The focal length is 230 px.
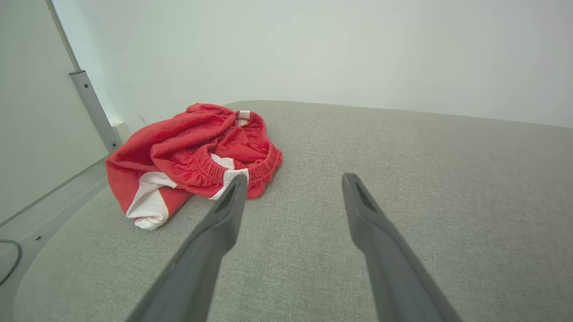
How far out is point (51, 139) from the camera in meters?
0.68

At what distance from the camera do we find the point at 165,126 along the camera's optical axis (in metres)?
0.27

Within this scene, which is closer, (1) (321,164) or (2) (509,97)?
(1) (321,164)

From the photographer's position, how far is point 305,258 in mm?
198

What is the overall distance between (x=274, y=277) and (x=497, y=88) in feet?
2.34

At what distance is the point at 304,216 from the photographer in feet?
0.76

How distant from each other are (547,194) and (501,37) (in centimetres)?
47.3

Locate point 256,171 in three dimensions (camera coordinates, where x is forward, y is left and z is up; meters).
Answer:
(0.243, 0.031, -0.011)

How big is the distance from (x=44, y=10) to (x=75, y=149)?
0.40 meters

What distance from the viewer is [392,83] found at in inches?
24.24

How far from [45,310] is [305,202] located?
0.26 meters

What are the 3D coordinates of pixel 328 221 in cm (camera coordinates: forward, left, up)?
(22.5, -4.2, -6.0)

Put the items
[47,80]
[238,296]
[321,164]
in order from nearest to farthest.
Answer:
[238,296]
[321,164]
[47,80]

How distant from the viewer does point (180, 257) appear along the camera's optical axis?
6.6 centimetres

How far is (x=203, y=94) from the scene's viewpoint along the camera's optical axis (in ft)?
2.54

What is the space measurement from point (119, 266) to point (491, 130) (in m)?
0.54

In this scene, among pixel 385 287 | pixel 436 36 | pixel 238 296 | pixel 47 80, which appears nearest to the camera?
pixel 385 287

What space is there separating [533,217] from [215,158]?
0.34 m

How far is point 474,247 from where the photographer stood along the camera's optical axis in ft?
0.62

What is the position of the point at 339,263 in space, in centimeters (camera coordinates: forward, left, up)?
(19.2, -4.6, -8.8)

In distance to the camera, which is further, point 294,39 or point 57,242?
point 294,39

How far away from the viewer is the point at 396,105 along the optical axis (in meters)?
0.64

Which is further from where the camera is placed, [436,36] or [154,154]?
[436,36]
